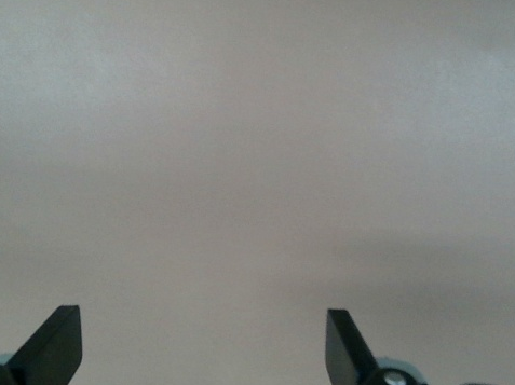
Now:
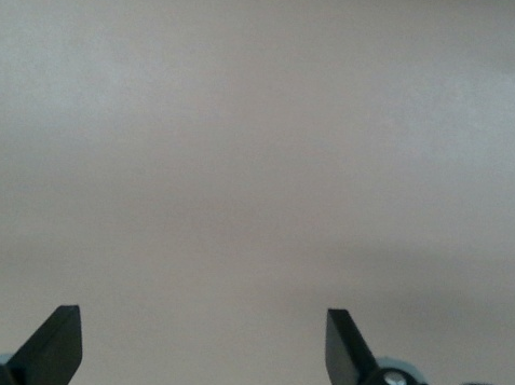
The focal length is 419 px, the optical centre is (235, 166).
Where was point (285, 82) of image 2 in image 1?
[269, 66]
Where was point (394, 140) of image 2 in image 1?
[378, 121]
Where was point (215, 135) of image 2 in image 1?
[202, 120]
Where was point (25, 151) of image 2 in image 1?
[16, 142]
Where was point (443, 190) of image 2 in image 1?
[428, 169]
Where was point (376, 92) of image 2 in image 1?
[359, 73]
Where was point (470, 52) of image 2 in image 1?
[451, 31]
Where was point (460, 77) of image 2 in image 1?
[442, 56]
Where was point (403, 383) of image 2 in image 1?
on the gripper
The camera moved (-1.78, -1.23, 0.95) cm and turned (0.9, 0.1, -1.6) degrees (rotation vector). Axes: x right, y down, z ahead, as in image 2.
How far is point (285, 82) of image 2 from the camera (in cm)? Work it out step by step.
In image 1: (269, 66)
Lens distortion: small
With the camera's turn undone = (269, 66) rotated by (-0.9, -0.1, 1.6) degrees = (271, 74)
Parallax in x = 271 - 285 = -14 px
Pixels from centre = 271 - 235 = 36 px
Depth = (focal length × move right - pixels from centre × move ahead) / parallax = (419 × (-1.78) - 36 × 0.95) / (-14) = (-745.82 - 34.2) / (-14) = -780.02 / (-14) = 55.7 cm
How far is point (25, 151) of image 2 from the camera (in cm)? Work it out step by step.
In image 1: (16, 142)
Lens distortion: small
With the camera's turn undone = (16, 142) rotated by (-0.9, -0.1, 1.6) degrees = (16, 142)
Parallax in x = 16 - 25 = -9 px, too small to triangulate
Estimated depth ≈ 57.4 cm
